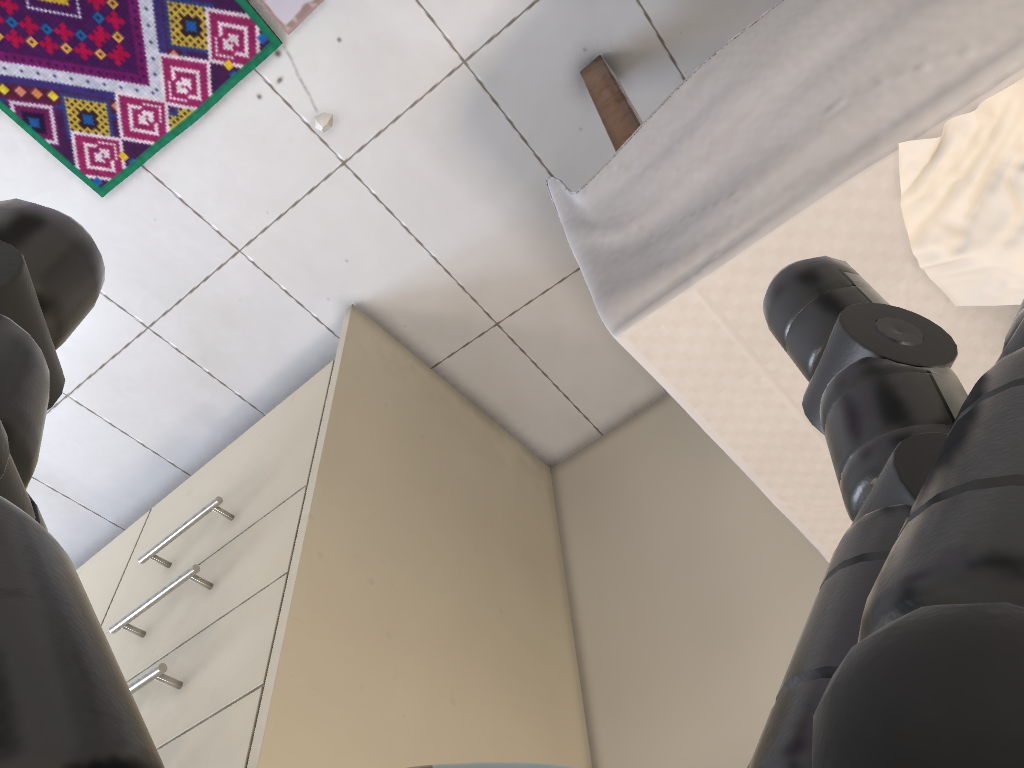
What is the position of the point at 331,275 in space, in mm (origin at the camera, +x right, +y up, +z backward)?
(-320, 192, -1311)

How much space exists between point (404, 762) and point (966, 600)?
90.9 cm

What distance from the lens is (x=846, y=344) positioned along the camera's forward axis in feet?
0.447

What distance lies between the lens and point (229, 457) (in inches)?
51.09

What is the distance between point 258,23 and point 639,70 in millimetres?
559

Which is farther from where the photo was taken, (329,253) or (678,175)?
(329,253)

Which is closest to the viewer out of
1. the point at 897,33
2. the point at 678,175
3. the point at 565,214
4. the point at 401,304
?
the point at 897,33

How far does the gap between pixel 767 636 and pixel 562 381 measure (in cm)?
62.0

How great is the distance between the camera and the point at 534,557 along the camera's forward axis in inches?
53.40

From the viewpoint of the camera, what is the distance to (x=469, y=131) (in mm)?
1167

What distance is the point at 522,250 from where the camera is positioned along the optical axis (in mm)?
1303

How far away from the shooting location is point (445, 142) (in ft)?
3.858

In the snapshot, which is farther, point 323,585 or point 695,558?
point 695,558

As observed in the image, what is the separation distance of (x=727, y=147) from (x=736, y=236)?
0.259ft

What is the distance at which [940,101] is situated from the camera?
431mm

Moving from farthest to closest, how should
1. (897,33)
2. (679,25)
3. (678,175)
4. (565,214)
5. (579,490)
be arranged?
(579,490), (679,25), (565,214), (678,175), (897,33)

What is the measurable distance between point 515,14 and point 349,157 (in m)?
0.335

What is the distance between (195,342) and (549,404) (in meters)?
0.694

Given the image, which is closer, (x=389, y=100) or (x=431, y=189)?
(x=389, y=100)

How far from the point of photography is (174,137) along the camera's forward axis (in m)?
1.139

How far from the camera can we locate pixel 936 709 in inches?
1.79

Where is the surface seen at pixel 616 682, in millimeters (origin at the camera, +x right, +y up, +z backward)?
(169, -483, -1197)

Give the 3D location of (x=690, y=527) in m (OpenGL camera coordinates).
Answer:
(0.309, -0.249, -1.283)
